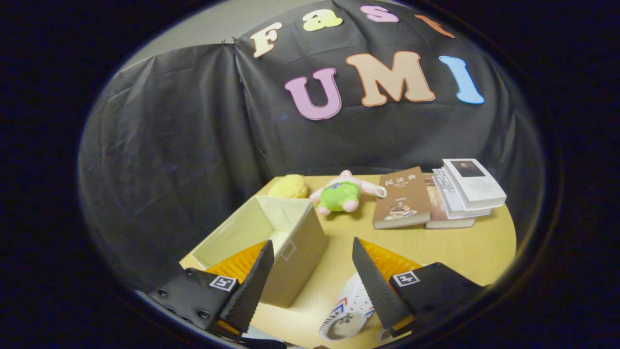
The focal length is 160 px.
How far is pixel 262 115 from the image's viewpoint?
0.931m

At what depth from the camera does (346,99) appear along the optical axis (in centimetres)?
69.0

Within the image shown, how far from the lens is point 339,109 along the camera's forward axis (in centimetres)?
73.5

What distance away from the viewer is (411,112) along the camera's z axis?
57.2cm

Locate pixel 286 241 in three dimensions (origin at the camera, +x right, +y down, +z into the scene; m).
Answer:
(-0.047, 0.118, 0.248)

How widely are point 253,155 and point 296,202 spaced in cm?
80.5

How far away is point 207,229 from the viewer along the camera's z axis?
76.9cm

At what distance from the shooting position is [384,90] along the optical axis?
57.6 cm

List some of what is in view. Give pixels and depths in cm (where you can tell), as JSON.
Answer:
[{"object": "brown book", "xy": [402, 198], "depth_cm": 42.1}, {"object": "yellow plush", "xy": [289, 186], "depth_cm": 60.9}, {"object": "wooden table", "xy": [460, 247]}, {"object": "beige fabric storage box", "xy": [295, 252], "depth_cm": 27.2}, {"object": "white shoe", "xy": [351, 308]}]

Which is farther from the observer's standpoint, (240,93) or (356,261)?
(240,93)

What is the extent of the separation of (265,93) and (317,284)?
1133 mm

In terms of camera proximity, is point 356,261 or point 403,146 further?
point 403,146

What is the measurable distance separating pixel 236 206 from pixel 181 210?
1.259 ft

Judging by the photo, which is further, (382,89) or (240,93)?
(240,93)

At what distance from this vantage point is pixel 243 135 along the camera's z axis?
0.942 metres

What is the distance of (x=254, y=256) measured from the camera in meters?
0.105

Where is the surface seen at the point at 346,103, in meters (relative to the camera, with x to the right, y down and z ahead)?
(0.163, -0.445, 0.702)

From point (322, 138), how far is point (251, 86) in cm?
67.1
